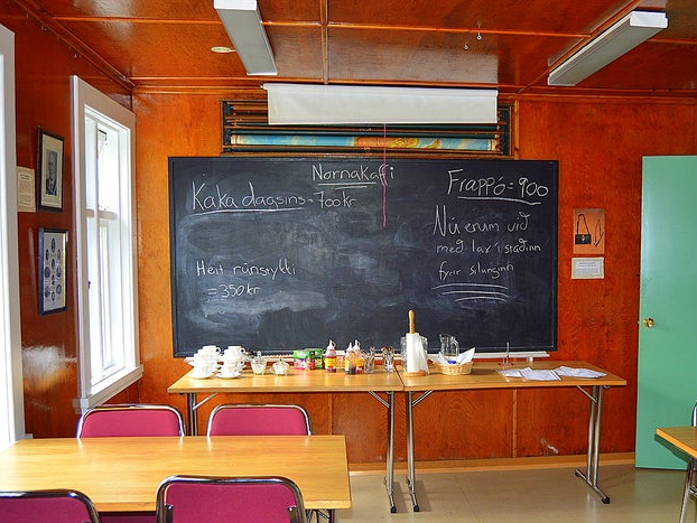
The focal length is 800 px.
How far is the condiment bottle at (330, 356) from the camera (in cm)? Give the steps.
Opposite edges: (331, 340), (331, 372)
Real size ≈ 20.6 cm
Size in pixels = 372 − 340 = 32 px
Distance = focal length × real size / size in pixels = 800 × 20.6 / 32 = 515.0 cm
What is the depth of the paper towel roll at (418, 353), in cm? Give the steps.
Opposite edges: (414, 332), (417, 374)
Real size ≈ 26.4 cm
Size in pixels = √((417 − 414)² + (374 − 332)²) = 42 px
Distance = focal length × real size / size in pixels = 800 × 26.4 / 42 = 502.9 cm
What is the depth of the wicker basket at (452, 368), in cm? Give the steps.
Opposite edges: (433, 363), (472, 363)
Real size ≈ 24.5 cm
Size in pixels = 472 − 433 = 39 px
Distance = focal length × real size / size in pixels = 800 × 24.5 / 39 = 502.6 cm
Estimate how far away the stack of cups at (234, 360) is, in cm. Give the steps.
Opposite edges: (232, 345), (232, 378)
Real size ≈ 20.2 cm
Size in pixels = 378 − 345 = 33 px
Distance = focal length × real size / size in pixels = 800 × 20.2 / 33 = 489.7 cm
